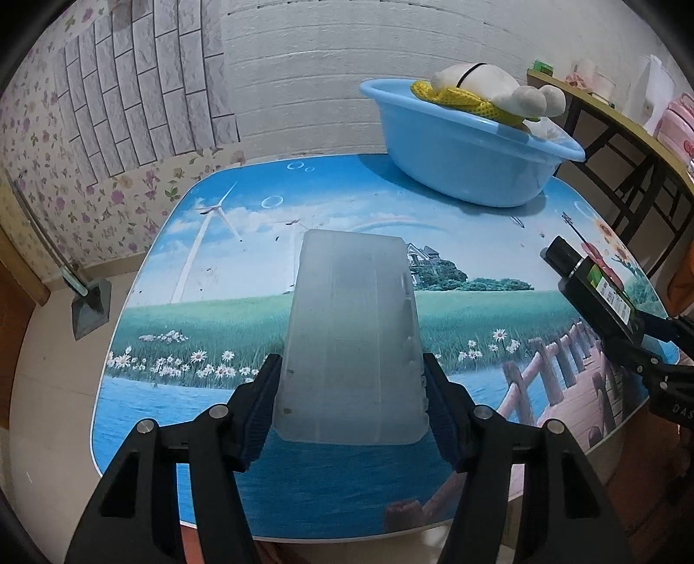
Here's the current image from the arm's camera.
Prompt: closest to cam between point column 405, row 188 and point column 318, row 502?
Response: point column 318, row 502

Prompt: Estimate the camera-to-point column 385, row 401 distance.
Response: approx. 95 millimetres

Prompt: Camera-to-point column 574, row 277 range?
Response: approx. 153 millimetres

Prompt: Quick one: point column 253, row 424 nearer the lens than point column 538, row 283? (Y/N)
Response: Y

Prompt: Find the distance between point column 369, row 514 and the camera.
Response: approx. 87 millimetres

